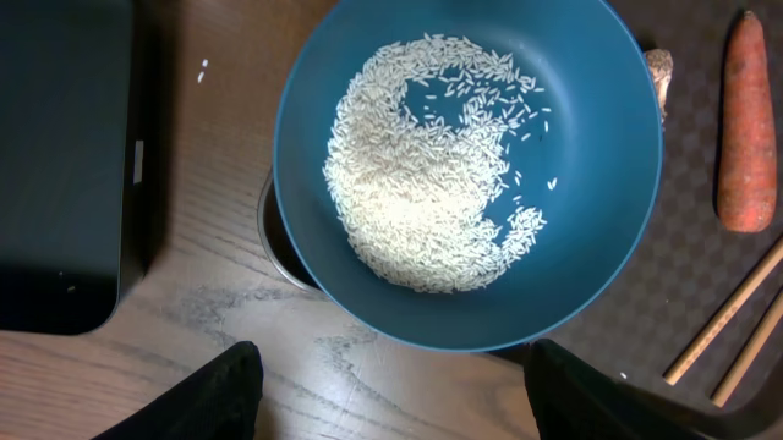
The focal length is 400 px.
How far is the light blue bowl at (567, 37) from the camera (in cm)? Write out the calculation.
Physical size ≈ 19.9 cm
Edges: (274, 175), (658, 175)
Size in the image = 658 - 274 = 384 px
Depth = focal length · physical size / size in the image = 400 · 19.9 / 384 = 20.7 cm
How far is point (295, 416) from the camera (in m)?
0.270
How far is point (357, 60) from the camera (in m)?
0.217
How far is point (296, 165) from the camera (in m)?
0.204
